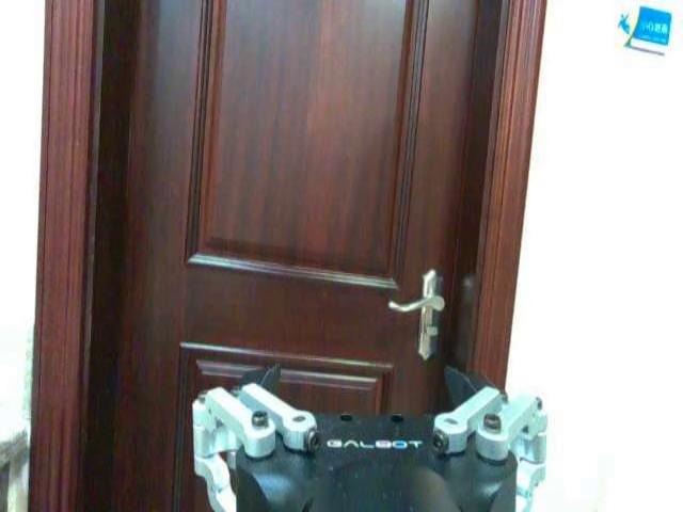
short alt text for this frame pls Robot gripper facing a closed wooden door
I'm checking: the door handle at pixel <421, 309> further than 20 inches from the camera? yes
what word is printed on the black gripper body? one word GALBOT
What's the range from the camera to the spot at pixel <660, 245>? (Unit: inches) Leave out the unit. 28.1
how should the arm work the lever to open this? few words Press the lever down, then push or pull
